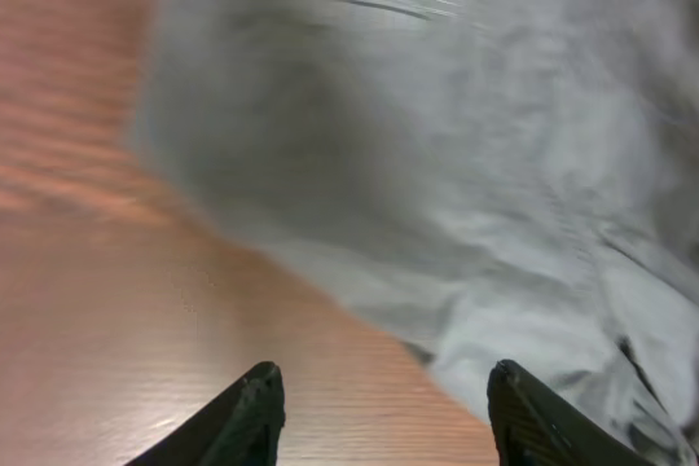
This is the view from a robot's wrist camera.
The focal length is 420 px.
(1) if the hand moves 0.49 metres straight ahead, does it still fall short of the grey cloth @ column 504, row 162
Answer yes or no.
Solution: No
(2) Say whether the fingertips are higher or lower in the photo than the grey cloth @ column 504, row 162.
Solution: Lower
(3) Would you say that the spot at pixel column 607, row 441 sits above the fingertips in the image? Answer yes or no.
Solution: No
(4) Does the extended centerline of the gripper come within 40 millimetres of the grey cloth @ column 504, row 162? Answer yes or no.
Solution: No
